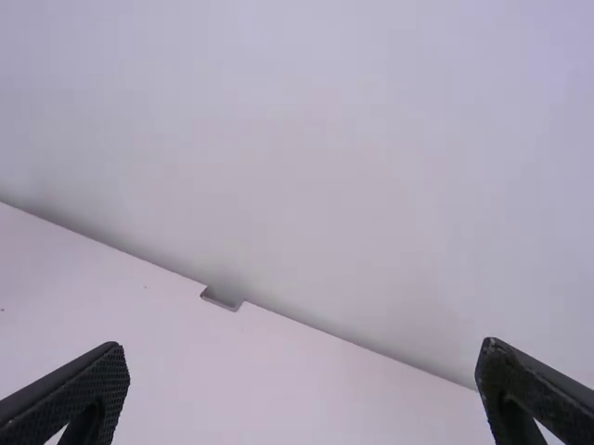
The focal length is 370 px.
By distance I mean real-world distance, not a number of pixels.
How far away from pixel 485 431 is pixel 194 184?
529 millimetres

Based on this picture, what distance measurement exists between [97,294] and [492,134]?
1.839 feet

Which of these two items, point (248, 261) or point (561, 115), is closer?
point (561, 115)

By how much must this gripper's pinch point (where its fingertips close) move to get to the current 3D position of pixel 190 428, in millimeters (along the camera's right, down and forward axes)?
(-118, 186, 299)

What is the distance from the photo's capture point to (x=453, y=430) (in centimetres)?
46.3

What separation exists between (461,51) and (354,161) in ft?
0.547

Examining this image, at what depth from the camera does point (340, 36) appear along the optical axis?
0.412 meters

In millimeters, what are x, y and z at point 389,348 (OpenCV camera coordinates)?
(142, 189, 566)

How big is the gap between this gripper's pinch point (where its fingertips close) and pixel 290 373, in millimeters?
422

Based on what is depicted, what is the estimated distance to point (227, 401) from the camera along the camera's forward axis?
42.9cm

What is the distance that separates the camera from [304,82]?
0.442m

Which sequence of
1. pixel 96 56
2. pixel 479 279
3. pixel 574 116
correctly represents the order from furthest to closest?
pixel 96 56 > pixel 479 279 > pixel 574 116

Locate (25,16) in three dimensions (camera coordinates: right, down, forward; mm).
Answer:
(-388, -300, 515)

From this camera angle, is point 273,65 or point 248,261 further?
point 248,261

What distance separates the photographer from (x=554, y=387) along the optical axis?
0.220 ft

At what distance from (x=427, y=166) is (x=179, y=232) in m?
0.393

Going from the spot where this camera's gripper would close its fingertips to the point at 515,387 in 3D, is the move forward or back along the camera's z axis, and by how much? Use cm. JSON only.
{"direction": "back", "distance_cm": 1.7}

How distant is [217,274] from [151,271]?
0.349 feet

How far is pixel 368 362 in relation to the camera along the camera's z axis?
0.529 metres

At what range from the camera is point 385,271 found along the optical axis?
513mm

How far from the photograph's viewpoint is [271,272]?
574 mm

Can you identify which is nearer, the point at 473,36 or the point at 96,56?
the point at 473,36

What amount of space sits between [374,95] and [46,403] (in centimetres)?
42.7

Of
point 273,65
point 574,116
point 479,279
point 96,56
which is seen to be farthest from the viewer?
point 96,56

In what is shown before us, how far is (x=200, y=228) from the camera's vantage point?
58.0 centimetres

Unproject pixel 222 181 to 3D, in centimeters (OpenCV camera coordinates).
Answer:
(-11.1, -6.7, 53.2)

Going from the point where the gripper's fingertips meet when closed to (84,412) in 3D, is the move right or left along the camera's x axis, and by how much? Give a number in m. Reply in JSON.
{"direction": "left", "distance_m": 0.048}
